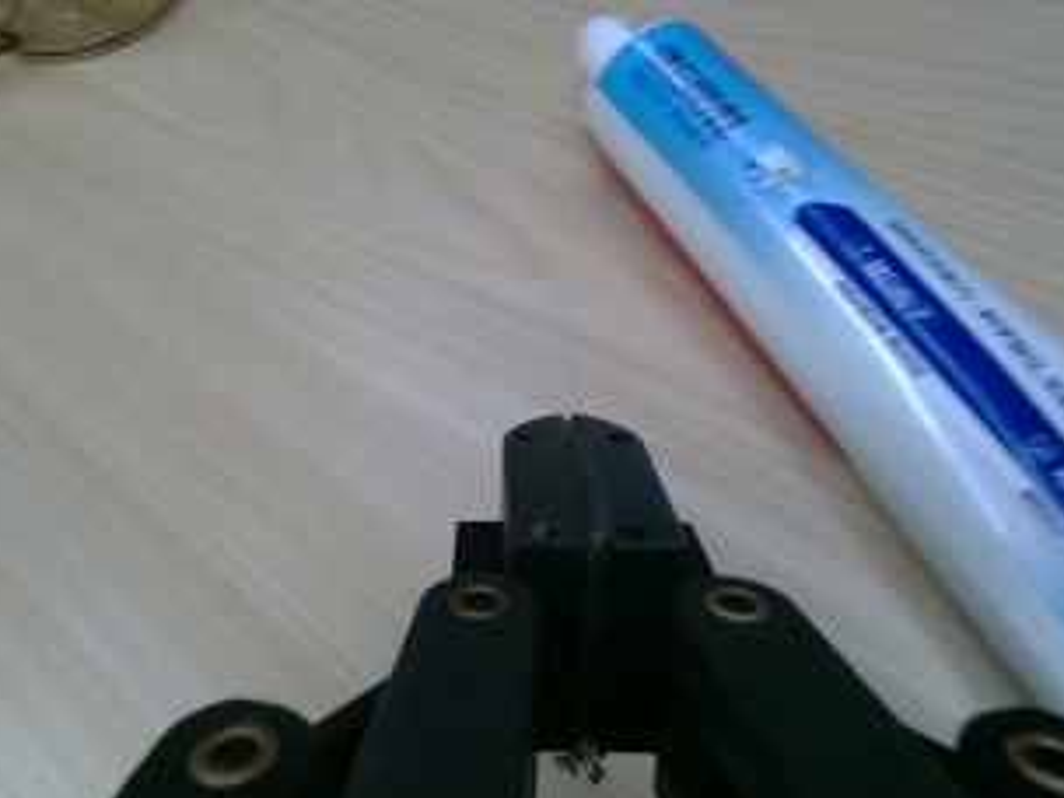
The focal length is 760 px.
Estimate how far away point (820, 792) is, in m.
0.050
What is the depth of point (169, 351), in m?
0.187
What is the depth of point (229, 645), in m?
0.145
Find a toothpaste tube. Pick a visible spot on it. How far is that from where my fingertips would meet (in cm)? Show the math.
Where the fingertips would meet: pixel (548, 478), depth ~ 11.2 cm
Toothpaste tube: pixel (1058, 509), depth ~ 11.8 cm
Ahead = object depth - fingertip depth = 11.8 - 11.2 = 0.6 cm
Right of the fingertips ~ 8.1 cm
Down from the fingertips ~ 0.5 cm
Total distance = sqrt(ahead**2 + right**2 + down**2) = sqrt(0.6**2 + 8.1**2 + 0.5**2) = 8.1 cm
